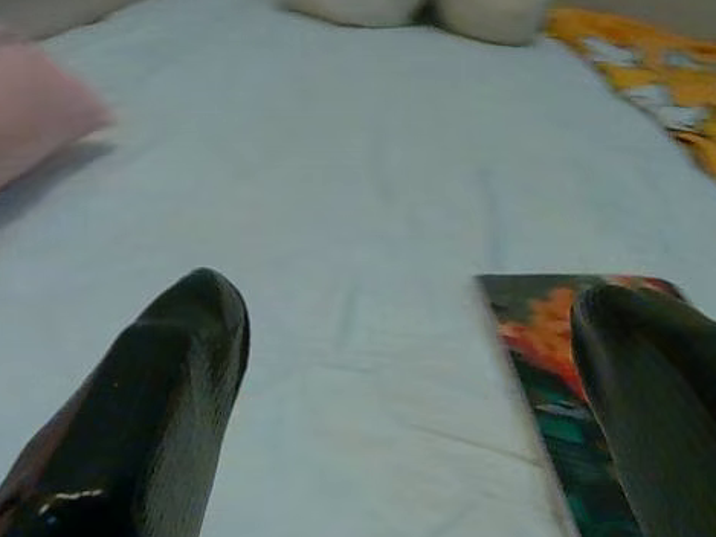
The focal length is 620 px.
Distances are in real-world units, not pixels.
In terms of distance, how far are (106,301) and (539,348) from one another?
247mm

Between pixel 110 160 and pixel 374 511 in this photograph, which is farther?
pixel 110 160

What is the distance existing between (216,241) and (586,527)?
278mm

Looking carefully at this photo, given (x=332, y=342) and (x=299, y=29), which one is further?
(x=299, y=29)

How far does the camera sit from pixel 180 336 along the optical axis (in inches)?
3.01

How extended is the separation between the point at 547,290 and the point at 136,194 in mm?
299

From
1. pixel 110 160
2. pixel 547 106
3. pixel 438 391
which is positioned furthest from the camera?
pixel 547 106

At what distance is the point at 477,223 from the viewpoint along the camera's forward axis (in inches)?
19.58

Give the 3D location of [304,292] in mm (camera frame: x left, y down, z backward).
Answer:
(33, 14, -386)

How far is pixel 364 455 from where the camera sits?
290 millimetres

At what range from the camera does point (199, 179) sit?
0.492 metres

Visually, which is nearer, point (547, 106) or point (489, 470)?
point (489, 470)

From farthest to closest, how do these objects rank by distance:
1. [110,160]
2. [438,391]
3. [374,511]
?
[110,160] → [438,391] → [374,511]

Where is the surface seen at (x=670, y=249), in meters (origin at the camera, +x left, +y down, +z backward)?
(-0.258, -0.016, -0.510)

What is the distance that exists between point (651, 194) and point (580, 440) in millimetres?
378

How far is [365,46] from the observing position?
867 mm

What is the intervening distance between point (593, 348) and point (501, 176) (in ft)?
1.659

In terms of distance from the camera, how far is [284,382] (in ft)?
1.049

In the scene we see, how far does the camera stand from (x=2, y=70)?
0.392 metres

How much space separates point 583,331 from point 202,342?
0.196 ft

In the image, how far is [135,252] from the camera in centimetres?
39.4

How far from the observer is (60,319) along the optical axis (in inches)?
13.08

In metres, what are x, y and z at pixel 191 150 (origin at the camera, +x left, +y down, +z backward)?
(0.143, -0.102, -0.531)
